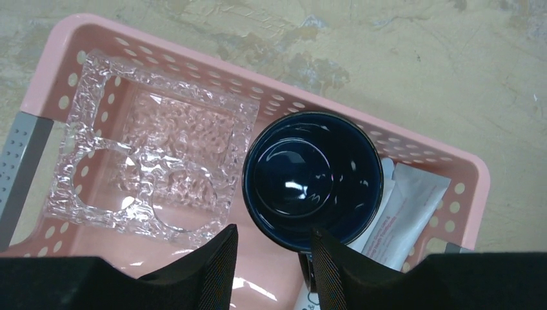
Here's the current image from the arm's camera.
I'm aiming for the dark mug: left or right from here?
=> right
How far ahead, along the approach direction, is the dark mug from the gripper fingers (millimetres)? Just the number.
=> 73
